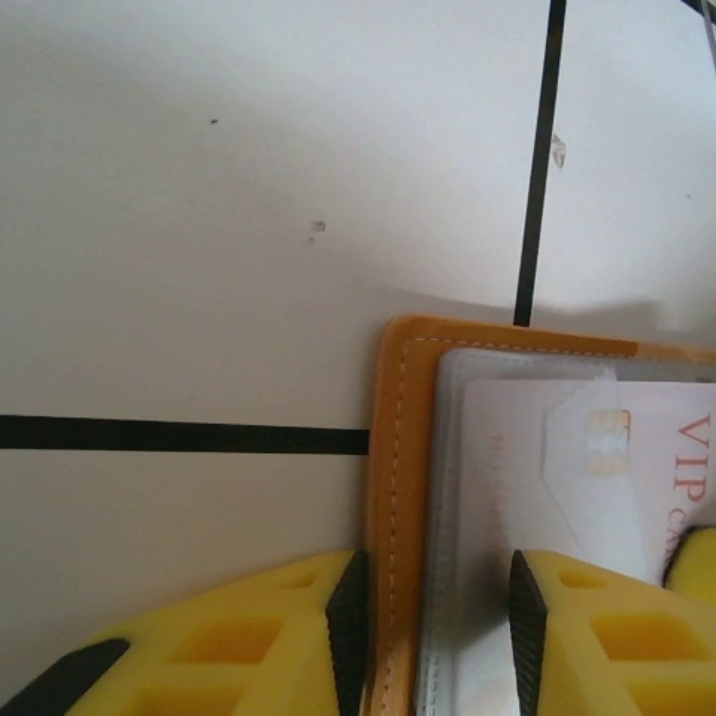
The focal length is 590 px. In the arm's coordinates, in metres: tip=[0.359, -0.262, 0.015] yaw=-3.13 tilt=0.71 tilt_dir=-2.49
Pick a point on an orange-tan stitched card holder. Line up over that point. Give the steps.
Orange-tan stitched card holder: at (399, 448)
Going straight down, the gripper lands at: (438, 576)
Error right in the picture ≈ -0.006 m
Error up in the picture ≈ 0.021 m
Picture right, in the arm's axes = (cos(yaw), sin(yaw)) = (cos(-3.13), sin(-3.13)) = (-1.000, -0.012)
Picture up, in the arm's axes = (-sin(yaw), cos(yaw)) = (0.012, -1.000)
Move = error right · picture right + error up · picture up = -0.006 · (-1.000, -0.012) + 0.021 · (0.012, -1.000) = (0.006, -0.021) m
Goal = tip + move = (0.359, -0.262) + (0.006, -0.021) = (0.365, -0.283) m
Distance to move = √(0.006² + (-0.021)²) = 0.022 m
Lined up before the move (within 0.02 m)? 0.022 ≥ 0.02, so no
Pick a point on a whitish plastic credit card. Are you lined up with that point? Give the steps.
Whitish plastic credit card: at (582, 463)
Going straight down, the gripper lands at: (438, 576)
Error right in the picture ≈ 0.023 m
Error up in the picture ≈ 0.017 m
Picture right, in the arm's axes = (cos(yaw), sin(yaw)) = (cos(-3.13), sin(-3.13)) = (-1.000, -0.012)
Picture up, in the arm's axes = (-sin(yaw), cos(yaw)) = (0.012, -1.000)
Move = error right · picture right + error up · picture up = 0.023 · (-1.000, -0.012) + 0.017 · (0.012, -1.000) = (-0.023, -0.017) m
Goal = tip + move = (0.359, -0.262) + (-0.023, -0.017) = (0.336, -0.279) m
Distance to move = √((-0.023)² + (-0.017)²) = 0.029 m
Lined up (within 0.02 m)? 0.029 ≥ 0.02, so no
